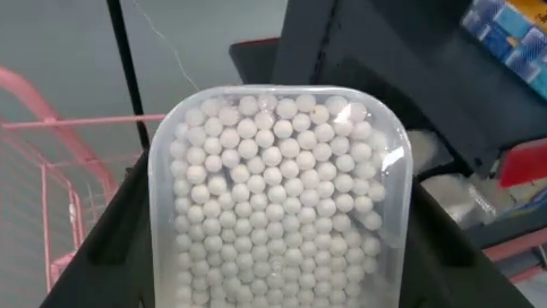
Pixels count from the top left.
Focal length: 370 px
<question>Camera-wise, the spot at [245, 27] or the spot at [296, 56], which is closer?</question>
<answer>the spot at [296, 56]</answer>
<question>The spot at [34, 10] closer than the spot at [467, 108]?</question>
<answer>nope</answer>
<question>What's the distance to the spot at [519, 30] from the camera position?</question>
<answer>0.42 m</answer>
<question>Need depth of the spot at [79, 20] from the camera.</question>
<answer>1.86 m</answer>
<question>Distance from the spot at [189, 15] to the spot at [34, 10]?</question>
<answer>0.82 m</answer>
